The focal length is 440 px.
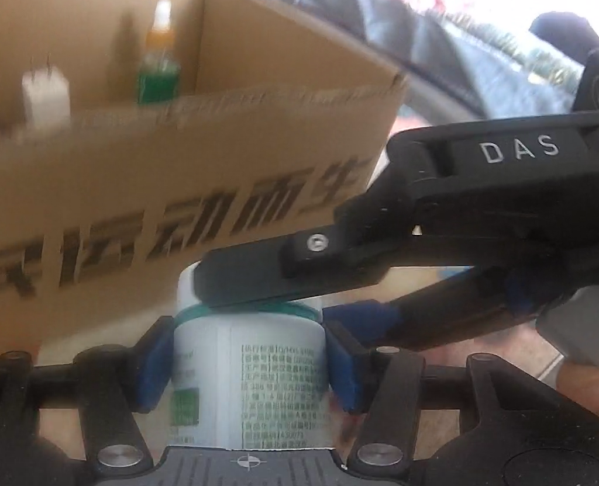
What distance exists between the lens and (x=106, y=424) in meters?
0.068

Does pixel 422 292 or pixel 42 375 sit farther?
pixel 422 292

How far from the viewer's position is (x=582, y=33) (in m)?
0.659

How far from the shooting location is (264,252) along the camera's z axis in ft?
0.392

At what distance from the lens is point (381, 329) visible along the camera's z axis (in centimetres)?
17.0

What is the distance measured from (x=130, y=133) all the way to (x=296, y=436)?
10.1 cm

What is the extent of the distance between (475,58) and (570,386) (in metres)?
0.450

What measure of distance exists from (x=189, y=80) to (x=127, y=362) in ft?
1.033

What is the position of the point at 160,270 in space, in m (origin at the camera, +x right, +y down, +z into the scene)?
(-0.060, 0.012, 0.185)

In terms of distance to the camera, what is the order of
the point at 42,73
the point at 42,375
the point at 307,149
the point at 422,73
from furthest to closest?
the point at 422,73 → the point at 42,73 → the point at 307,149 → the point at 42,375

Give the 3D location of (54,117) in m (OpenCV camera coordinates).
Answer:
(-0.161, -0.084, 0.250)

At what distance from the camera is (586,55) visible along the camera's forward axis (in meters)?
0.646

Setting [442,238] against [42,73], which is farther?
[42,73]

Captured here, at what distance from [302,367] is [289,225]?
0.113 meters

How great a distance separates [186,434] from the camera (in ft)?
0.347

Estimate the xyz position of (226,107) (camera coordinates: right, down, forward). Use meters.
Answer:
(-0.024, -0.046, 0.141)

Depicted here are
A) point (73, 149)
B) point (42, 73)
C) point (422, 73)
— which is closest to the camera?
point (73, 149)

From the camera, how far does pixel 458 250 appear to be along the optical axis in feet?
0.352

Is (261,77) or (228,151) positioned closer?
(228,151)

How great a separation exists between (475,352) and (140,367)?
0.197 metres

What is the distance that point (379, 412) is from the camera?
0.255ft

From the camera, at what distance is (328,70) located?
0.232m

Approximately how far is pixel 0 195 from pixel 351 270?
0.104 m
